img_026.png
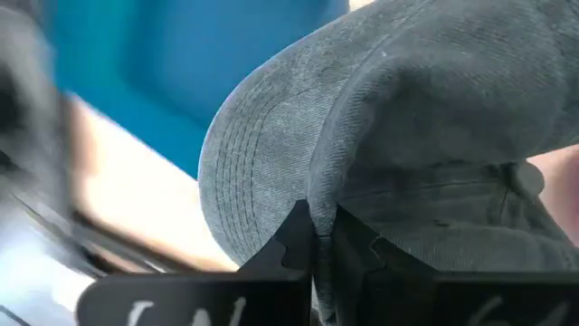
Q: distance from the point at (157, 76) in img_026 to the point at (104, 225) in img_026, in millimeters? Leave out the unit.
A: 245
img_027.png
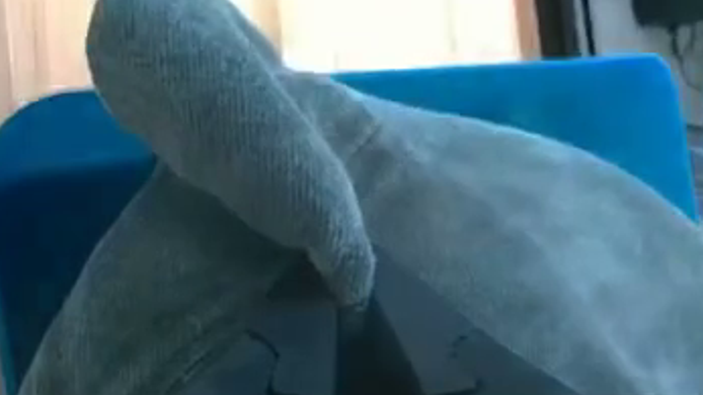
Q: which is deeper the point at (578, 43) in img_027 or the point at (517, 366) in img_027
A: point at (578, 43) in img_027
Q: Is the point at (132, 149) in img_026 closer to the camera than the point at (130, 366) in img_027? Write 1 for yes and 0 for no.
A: 0
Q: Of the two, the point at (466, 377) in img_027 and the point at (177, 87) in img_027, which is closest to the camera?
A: point at (466, 377) in img_027
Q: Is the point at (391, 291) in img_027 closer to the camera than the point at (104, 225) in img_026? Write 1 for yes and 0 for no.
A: 1
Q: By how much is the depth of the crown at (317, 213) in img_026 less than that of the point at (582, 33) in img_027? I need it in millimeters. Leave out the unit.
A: 237
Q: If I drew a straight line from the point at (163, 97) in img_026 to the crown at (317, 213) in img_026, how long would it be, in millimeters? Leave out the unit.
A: 283
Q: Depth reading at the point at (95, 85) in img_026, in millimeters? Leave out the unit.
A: 316
